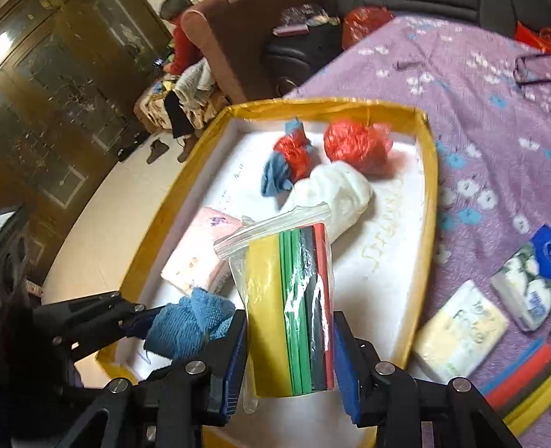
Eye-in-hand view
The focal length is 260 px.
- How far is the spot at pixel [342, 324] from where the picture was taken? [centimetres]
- about 10.1 cm
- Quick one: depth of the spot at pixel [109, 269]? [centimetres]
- about 156.3 cm
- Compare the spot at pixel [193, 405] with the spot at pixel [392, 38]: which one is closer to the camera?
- the spot at pixel [193, 405]
